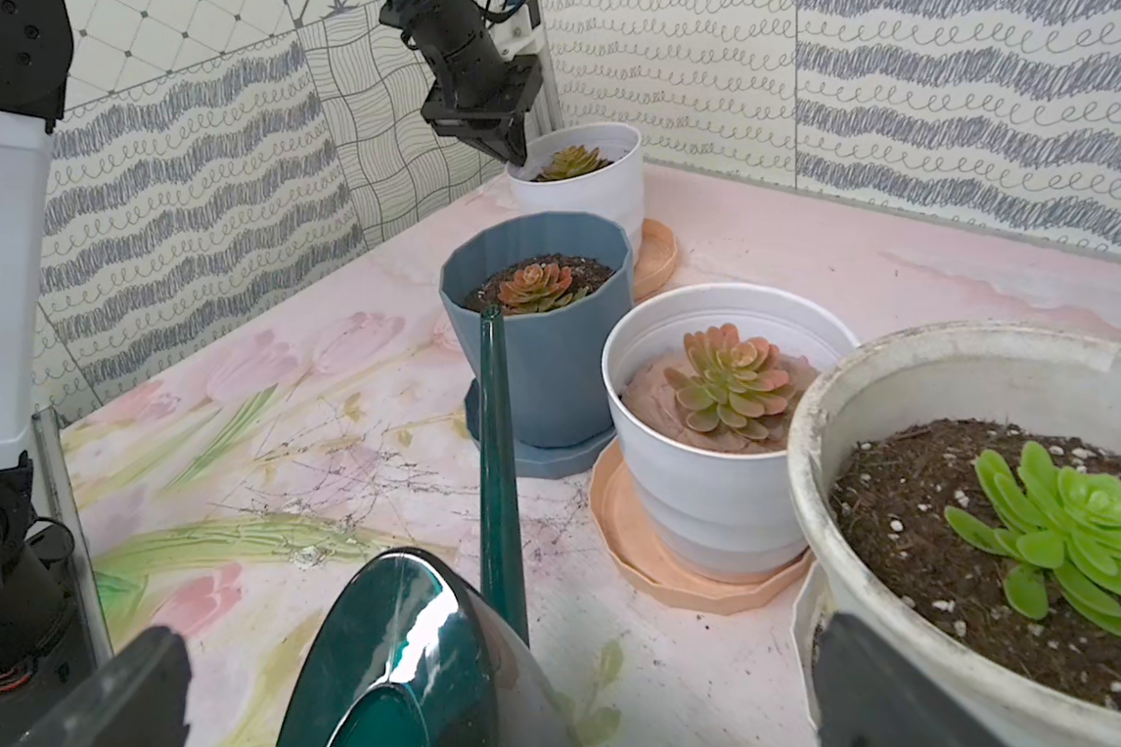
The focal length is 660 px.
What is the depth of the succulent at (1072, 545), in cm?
23.2
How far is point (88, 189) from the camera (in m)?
0.67
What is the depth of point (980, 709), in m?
0.19
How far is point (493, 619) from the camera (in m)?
0.24
